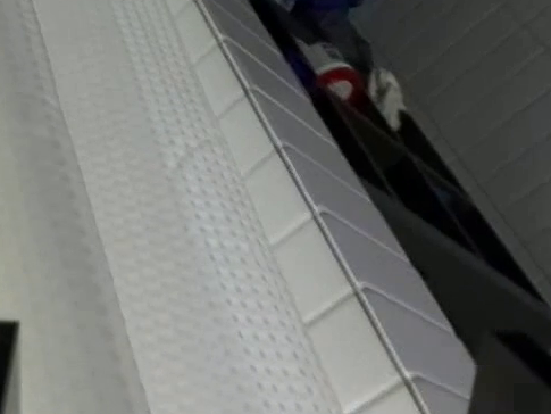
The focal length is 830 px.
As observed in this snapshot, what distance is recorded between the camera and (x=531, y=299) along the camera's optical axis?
4.385ft

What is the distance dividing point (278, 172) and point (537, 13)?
3.978ft

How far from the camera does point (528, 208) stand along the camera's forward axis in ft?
5.26

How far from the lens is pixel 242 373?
14.32 inches

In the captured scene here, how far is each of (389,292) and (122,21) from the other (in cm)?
26.7

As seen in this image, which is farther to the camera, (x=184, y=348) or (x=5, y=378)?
(x=184, y=348)

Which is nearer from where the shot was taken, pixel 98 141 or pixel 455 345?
pixel 98 141

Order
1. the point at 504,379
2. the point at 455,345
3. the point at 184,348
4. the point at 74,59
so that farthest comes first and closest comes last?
the point at 455,345 → the point at 74,59 → the point at 184,348 → the point at 504,379

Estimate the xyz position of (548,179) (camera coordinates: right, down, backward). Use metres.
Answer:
(0.463, -0.045, -1.600)

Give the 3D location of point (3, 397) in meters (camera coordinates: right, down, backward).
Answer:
(-0.041, 0.029, -0.120)

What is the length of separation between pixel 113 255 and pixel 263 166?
1.001 feet

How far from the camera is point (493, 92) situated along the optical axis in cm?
171.9

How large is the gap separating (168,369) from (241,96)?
1.357ft

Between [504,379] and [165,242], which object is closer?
[504,379]

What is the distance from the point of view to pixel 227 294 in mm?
396

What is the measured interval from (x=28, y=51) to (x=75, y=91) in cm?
10.5

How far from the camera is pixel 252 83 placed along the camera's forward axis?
2.389 feet

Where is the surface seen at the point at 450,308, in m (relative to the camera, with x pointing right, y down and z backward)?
(0.222, 0.135, -1.154)

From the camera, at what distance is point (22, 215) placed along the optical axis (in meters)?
0.28

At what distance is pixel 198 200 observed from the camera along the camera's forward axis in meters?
0.43

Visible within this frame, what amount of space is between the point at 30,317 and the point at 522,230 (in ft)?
4.71

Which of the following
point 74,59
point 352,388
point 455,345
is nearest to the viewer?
point 74,59

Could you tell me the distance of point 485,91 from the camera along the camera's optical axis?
1.73 m
